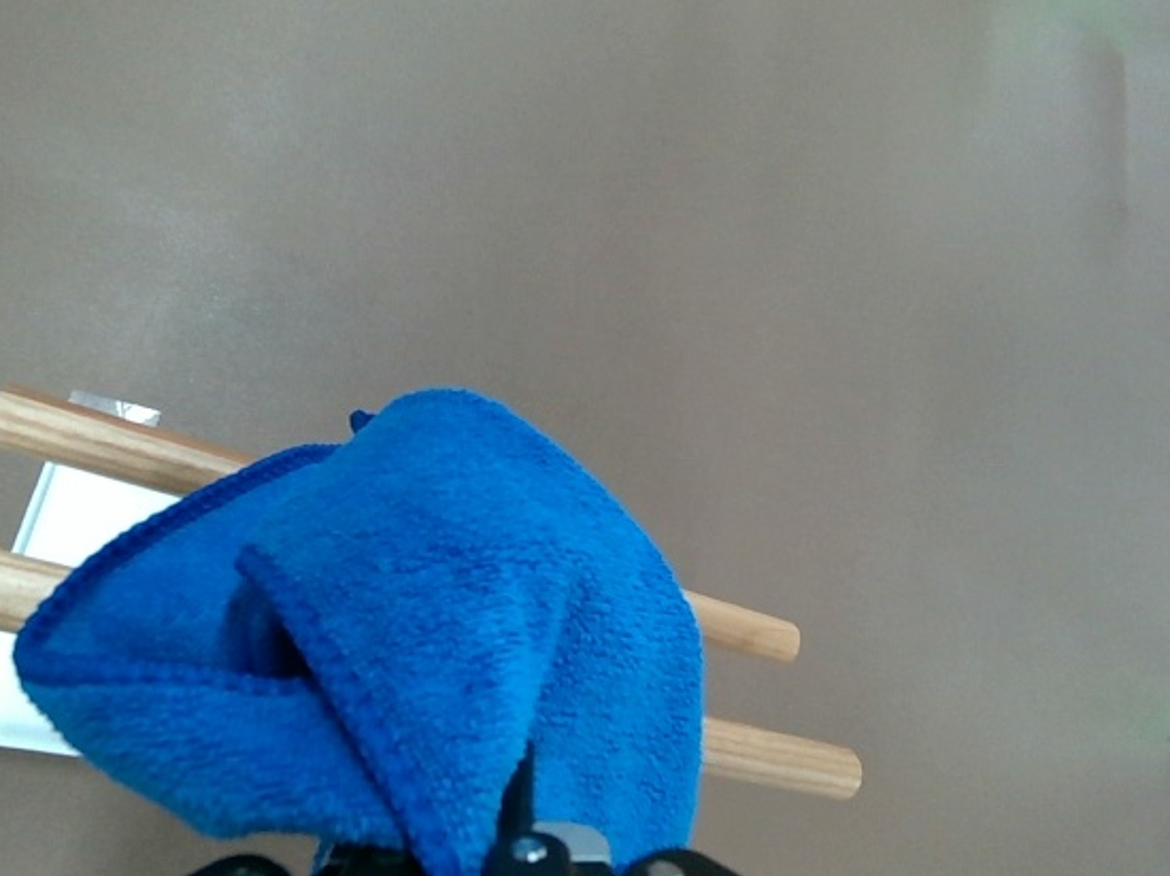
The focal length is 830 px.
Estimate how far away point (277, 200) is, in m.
0.34
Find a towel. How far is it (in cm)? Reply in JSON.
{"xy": [330, 647], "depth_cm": 11.9}
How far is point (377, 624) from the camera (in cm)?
12.3
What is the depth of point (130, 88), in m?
0.33
